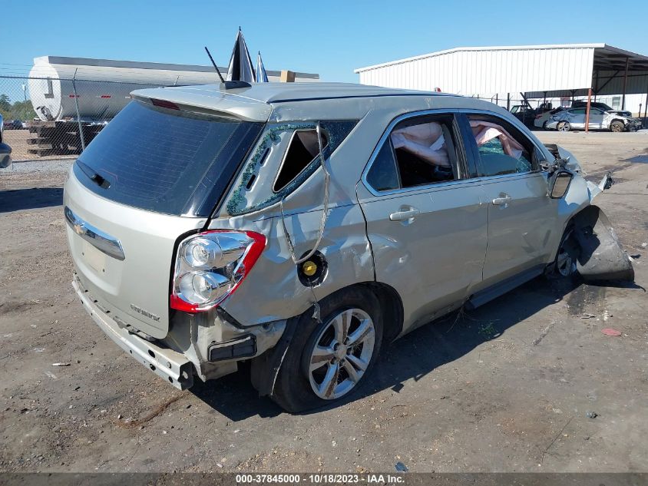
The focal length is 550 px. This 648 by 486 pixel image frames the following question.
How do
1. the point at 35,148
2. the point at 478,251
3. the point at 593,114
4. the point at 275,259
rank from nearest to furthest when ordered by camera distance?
1. the point at 275,259
2. the point at 478,251
3. the point at 35,148
4. the point at 593,114

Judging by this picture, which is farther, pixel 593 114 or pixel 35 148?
pixel 593 114

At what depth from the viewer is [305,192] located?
9.67 ft

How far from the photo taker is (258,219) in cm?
274

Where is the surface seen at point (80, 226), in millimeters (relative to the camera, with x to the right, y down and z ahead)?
(-1426, -94, 3216)

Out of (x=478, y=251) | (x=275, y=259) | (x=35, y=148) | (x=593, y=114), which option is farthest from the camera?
(x=593, y=114)

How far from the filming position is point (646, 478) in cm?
282

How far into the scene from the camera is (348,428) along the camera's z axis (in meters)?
3.21

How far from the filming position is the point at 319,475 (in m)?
2.82

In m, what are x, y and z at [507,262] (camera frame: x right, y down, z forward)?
(1.47, 0.15, 4.39)

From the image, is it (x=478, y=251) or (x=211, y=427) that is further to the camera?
(x=478, y=251)

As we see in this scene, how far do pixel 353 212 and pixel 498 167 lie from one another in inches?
66.9

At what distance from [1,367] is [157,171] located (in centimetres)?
199

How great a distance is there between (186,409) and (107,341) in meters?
1.19

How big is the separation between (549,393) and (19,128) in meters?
36.9

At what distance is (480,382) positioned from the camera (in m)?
3.75

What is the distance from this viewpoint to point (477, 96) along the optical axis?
33068mm

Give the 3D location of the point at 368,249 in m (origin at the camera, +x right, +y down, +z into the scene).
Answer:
(0.26, 0.04, 3.18)

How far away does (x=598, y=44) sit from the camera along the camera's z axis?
2984 cm

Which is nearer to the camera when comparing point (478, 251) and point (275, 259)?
point (275, 259)

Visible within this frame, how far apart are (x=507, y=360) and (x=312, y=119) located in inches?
92.0

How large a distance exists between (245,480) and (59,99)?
18008 mm

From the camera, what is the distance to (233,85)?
343 cm
